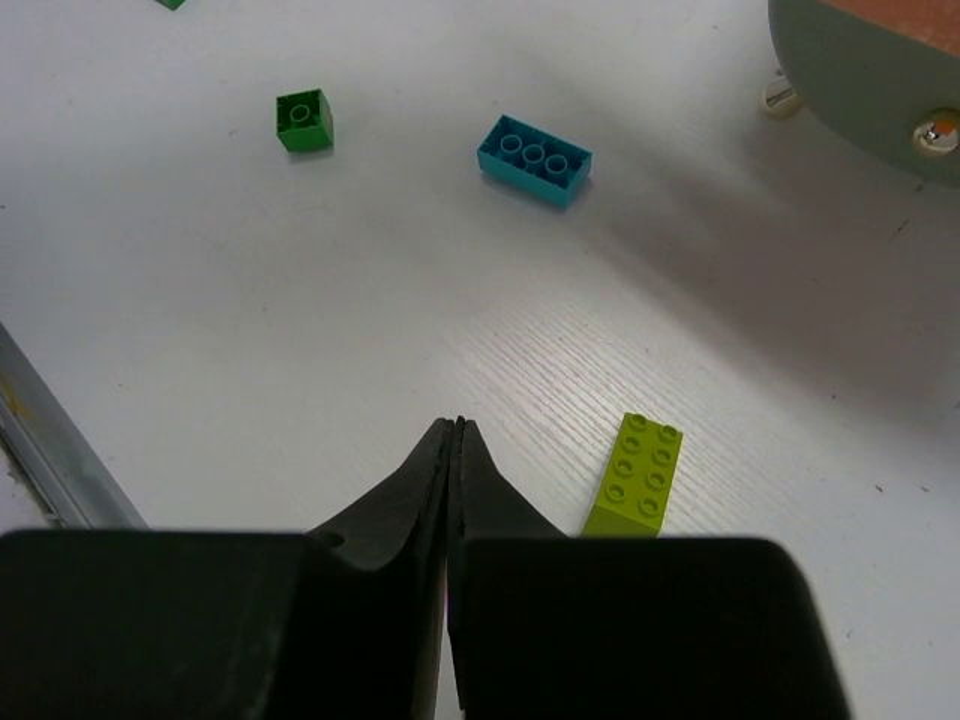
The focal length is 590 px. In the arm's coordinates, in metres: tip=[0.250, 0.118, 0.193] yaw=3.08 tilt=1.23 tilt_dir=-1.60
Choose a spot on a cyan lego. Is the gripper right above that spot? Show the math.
Cyan lego: at (518, 153)
Going straight down, the gripper lands at: (501, 510)
Offset right in the picture ≈ 0.014 m
Offset up in the picture ≈ 0.212 m
Picture right, in the arm's axes = (cos(yaw), sin(yaw)) = (cos(3.08), sin(3.08)) = (-0.998, 0.062)
Picture up, in the arm's axes = (-sin(yaw), cos(yaw)) = (-0.062, -0.998)
Move = offset right × picture right + offset up × picture up = 0.014 × (-0.998, 0.062) + 0.212 × (-0.062, -0.998) = (-0.027, -0.211) m
Target = tip + move = (0.250, 0.118) + (-0.027, -0.211) = (0.223, -0.093) m
Distance to move = √((-0.027)² + (-0.211)²) = 0.213 m
Lined up (within 0.02 m)? 0.213 ≥ 0.02, so no
